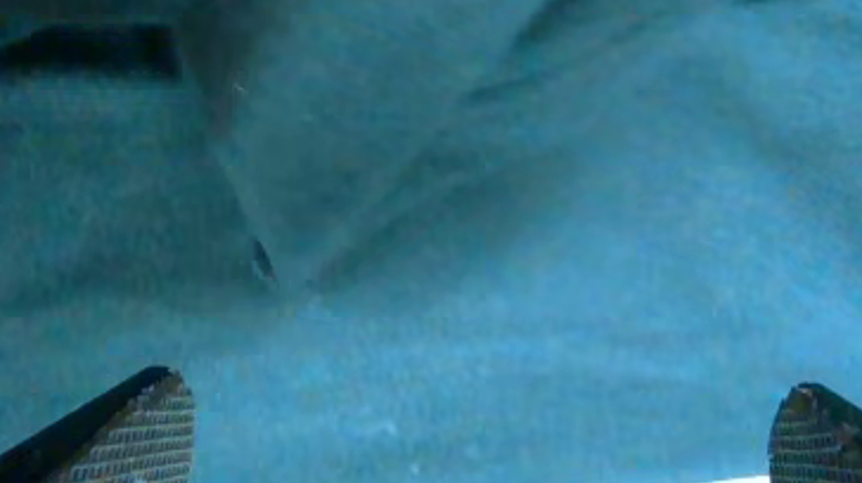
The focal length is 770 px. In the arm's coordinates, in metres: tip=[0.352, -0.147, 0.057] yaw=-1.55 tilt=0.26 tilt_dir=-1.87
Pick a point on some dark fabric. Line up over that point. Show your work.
Dark fabric: at (510, 79)
Where the gripper would land: (411, 167)
Error right in the picture ≈ 0.018 m
Error up in the picture ≈ 0.018 m
Picture right, in the arm's axes = (cos(yaw), sin(yaw)) = (cos(-1.55), sin(-1.55)) = (0.021, -1.000)
Picture up, in the arm's axes = (-sin(yaw), cos(yaw)) = (1.000, 0.021)
Move = error right × picture right + error up × picture up = 0.018 × (0.021, -1.000) + 0.018 × (1.000, 0.021) = (0.018, -0.018) m
Target = tip + move = (0.352, -0.147) + (0.018, -0.018) = (0.370, -0.165) m
Distance to move = √(0.018² + (-0.018)²) = 0.025 m
Lined up already (within 0.02 m)? 0.025 ≥ 0.02, so no
